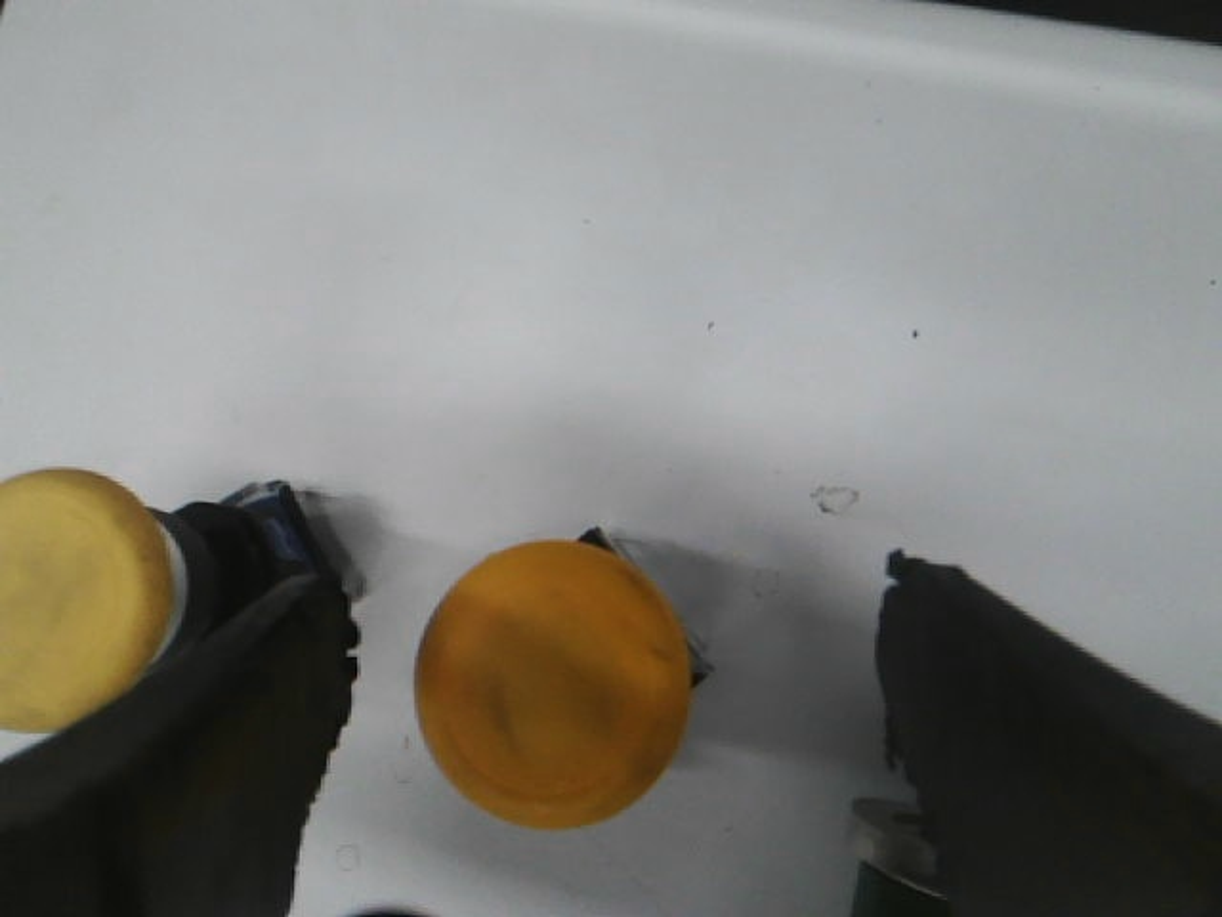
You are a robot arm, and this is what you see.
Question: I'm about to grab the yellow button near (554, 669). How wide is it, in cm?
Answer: 3.5 cm

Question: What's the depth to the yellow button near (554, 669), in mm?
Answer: 119 mm

